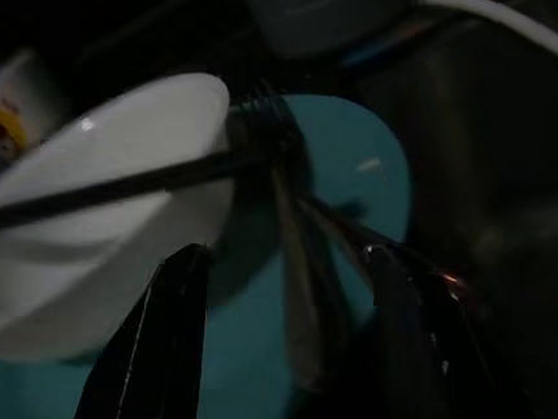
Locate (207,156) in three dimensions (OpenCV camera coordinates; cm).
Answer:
(-2.3, -1.7, 16.7)

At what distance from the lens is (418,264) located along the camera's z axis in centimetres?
8.7

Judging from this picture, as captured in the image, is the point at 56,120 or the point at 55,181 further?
the point at 56,120

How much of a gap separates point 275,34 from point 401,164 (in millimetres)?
191

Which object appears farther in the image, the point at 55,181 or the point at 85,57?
the point at 85,57

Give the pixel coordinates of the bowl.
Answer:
[78, 228]

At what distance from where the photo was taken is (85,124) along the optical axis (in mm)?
266

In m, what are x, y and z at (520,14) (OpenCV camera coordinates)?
(0.147, -0.118, 0.327)

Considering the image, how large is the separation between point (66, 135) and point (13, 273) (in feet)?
0.249

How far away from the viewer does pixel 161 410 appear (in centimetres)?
6.7

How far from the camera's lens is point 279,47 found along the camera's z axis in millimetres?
339

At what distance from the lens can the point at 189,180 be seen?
0.163 metres

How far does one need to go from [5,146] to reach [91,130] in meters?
0.178

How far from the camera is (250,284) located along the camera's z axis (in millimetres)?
183

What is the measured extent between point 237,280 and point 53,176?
0.124 metres

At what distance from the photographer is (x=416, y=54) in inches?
13.34

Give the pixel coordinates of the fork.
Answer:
[295, 281]

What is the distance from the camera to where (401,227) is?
147 millimetres

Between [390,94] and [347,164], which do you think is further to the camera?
[390,94]
